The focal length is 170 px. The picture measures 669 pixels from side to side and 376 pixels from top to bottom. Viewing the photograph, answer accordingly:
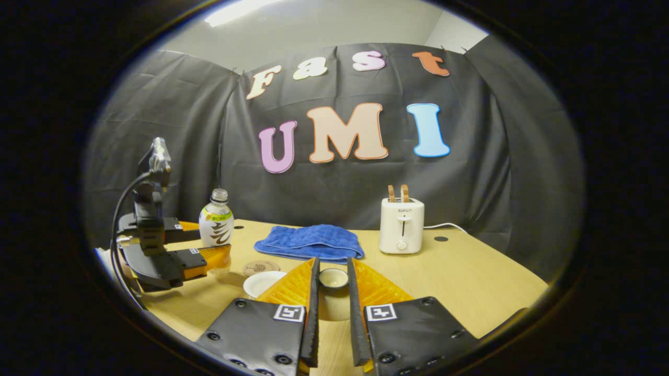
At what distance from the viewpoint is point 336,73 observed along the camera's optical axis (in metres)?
0.775

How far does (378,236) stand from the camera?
619 millimetres

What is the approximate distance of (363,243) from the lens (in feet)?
1.827

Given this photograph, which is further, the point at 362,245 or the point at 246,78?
the point at 246,78

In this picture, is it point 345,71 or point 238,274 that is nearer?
point 238,274

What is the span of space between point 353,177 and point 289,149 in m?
0.395

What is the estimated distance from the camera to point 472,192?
1.772 feet

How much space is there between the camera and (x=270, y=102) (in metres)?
0.918

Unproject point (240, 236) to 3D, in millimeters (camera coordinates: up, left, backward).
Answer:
(-209, 398, -589)

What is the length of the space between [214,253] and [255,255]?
0.258 meters

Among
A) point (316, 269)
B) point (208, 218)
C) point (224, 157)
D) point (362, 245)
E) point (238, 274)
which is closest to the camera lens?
point (316, 269)

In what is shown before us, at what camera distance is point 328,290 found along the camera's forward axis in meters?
0.106

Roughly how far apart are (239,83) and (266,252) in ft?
5.304

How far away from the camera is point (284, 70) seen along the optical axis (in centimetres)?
91.1

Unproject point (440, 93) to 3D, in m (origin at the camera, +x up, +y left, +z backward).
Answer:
(0.557, -0.521, -0.569)

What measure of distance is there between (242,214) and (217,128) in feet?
2.645

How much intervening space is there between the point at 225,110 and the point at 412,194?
153.1 cm

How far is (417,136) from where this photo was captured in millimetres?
645

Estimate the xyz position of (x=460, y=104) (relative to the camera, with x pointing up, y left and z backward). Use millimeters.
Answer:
(481, -602, -529)

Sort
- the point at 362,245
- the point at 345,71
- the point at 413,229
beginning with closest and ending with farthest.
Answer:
the point at 413,229, the point at 362,245, the point at 345,71

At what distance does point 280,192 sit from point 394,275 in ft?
2.467

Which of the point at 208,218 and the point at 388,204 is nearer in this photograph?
the point at 208,218

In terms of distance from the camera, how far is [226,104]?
1.015m
